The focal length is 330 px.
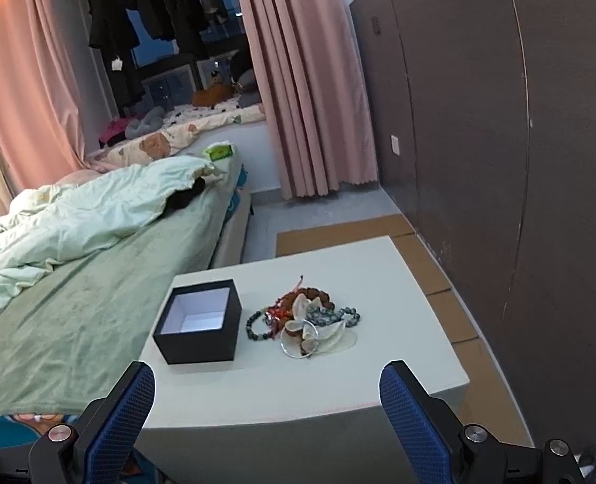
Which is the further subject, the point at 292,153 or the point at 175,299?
the point at 292,153

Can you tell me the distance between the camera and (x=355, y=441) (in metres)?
0.339

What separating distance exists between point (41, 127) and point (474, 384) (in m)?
2.740

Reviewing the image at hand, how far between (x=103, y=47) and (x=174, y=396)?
2467 mm

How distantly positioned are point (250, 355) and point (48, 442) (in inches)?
15.06

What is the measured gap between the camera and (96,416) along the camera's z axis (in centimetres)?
6.8

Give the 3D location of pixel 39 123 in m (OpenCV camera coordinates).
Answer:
(-1.765, -0.908, 1.671)

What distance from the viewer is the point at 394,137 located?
153.7 centimetres

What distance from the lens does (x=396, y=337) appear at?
15.63 inches

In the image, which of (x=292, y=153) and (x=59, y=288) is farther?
(x=292, y=153)

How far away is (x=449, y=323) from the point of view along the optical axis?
37.78 inches

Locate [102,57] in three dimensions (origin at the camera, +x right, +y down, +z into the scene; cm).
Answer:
(-165.9, -171.7, 220.7)

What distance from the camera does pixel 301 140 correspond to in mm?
1824

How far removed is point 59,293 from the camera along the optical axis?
68.4 cm

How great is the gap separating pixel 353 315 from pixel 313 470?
23.0 cm

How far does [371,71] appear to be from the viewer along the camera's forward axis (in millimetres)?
1609

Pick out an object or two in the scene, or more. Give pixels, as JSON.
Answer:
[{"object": "box", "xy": [201, 322]}]

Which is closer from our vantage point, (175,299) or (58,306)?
(175,299)
